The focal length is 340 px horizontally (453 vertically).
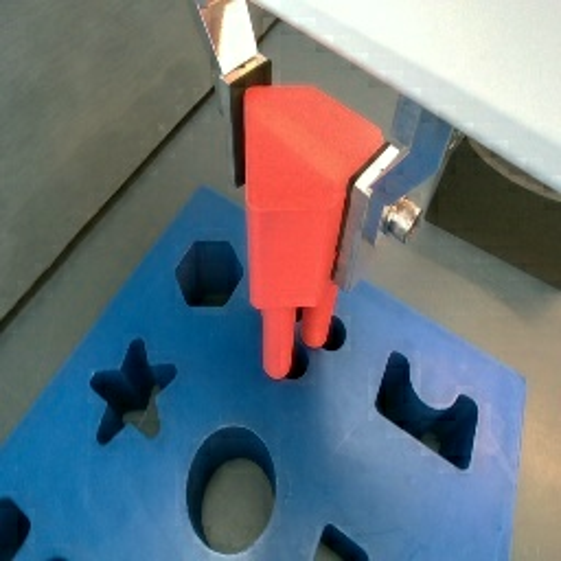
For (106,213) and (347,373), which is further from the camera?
(106,213)

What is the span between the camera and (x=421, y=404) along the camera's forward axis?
0.185 meters

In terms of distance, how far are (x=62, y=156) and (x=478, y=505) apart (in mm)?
333

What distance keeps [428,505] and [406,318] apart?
77 millimetres

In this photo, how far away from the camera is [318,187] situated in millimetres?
115

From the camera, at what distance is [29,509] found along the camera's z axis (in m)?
0.156

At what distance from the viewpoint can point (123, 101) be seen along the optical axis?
0.314 m

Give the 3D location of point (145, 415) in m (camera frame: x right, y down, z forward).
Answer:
(-0.084, 0.065, 0.224)

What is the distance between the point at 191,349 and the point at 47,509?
0.085 m

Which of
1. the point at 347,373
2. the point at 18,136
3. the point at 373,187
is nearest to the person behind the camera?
the point at 373,187

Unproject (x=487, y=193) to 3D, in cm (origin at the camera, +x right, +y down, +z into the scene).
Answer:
(16.7, -5.2, 26.5)

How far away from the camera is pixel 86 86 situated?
28.7cm

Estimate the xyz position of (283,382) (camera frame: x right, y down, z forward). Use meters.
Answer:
(0.005, 0.040, 0.186)

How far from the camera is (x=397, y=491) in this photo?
0.164 meters

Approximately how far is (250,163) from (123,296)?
124 millimetres

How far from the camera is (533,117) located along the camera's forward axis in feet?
0.201

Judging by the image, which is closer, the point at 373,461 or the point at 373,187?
the point at 373,187

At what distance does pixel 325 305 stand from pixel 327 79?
30.8cm

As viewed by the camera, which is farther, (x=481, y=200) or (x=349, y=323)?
(x=481, y=200)

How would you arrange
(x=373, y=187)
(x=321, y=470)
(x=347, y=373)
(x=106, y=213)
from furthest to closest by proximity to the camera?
(x=106, y=213), (x=347, y=373), (x=321, y=470), (x=373, y=187)

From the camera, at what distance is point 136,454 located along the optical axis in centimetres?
16.8

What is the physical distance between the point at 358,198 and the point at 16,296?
26.6cm

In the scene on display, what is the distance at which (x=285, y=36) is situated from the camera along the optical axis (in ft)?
1.469
